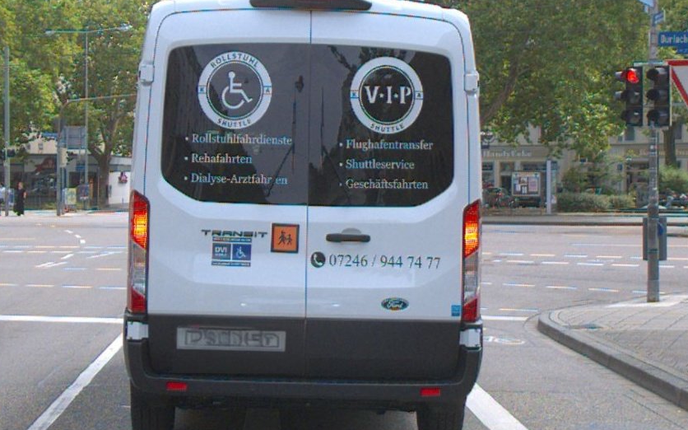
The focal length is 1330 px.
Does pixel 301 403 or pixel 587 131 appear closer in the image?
pixel 301 403

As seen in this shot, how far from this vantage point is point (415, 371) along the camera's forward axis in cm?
715

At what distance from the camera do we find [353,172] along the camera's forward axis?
23.3 ft

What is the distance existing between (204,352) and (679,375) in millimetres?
5048

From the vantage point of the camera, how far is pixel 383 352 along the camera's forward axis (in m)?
7.08

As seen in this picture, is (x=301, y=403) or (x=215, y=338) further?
(x=301, y=403)

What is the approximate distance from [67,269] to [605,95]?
53277mm

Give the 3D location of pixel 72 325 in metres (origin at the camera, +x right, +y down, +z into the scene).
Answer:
(-3.06, 1.19, 14.93)

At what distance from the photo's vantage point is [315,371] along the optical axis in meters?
7.12

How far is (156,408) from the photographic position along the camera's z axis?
7.30 metres

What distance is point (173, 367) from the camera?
6883mm

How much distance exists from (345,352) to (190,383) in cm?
83

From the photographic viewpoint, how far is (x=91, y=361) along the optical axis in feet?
38.2

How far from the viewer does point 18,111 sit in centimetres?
7883

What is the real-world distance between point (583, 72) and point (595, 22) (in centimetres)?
1034

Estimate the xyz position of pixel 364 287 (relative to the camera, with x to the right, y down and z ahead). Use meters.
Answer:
(0.11, 0.36, 7.08)

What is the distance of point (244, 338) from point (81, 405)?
7.98 feet

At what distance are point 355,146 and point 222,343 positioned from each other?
1.24 m

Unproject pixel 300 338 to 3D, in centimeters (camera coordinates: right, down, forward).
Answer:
(-23, 63, 704)

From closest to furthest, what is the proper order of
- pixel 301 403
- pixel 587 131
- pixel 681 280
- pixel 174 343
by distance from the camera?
pixel 174 343, pixel 301 403, pixel 681 280, pixel 587 131

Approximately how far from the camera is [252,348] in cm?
715

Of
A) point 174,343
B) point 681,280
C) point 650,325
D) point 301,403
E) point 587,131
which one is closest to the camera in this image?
point 174,343

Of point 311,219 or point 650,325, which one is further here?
point 650,325
